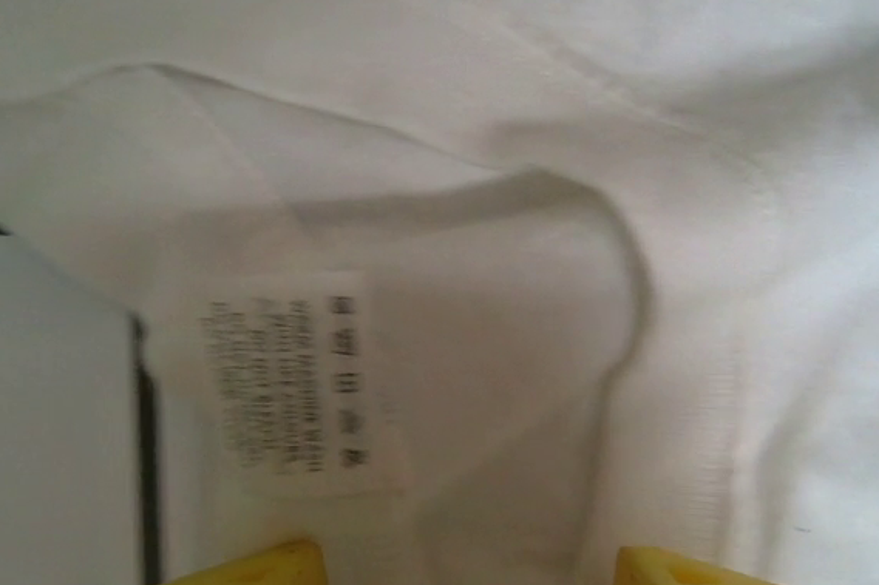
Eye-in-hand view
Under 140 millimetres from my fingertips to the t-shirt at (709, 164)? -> Yes.
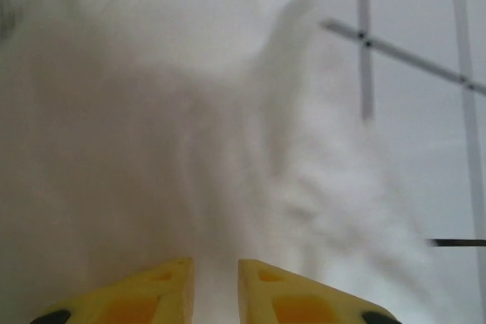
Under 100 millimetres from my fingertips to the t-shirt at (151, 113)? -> Yes.
